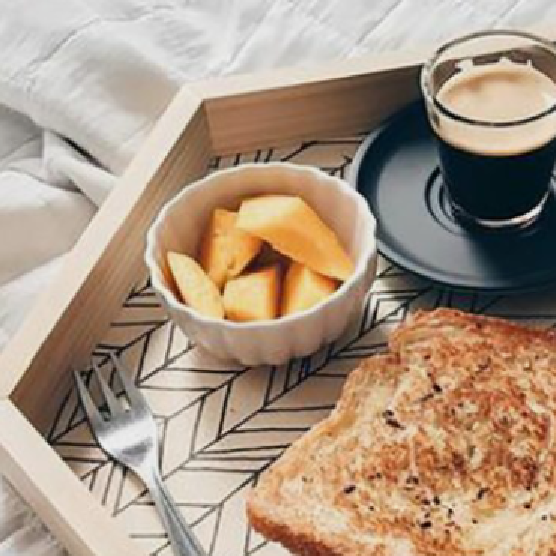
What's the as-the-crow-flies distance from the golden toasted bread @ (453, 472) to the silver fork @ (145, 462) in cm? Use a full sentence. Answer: The actual distance between the golden toasted bread @ (453, 472) and the silver fork @ (145, 462) is close to 11.6 cm.
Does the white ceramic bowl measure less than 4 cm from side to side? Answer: no
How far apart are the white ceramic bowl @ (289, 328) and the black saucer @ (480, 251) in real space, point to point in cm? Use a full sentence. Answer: A string stretched from the white ceramic bowl @ (289, 328) to the black saucer @ (480, 251) would measure 9.6 cm.
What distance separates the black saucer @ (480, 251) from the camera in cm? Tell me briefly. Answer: The depth of the black saucer @ (480, 251) is 91.2 cm.
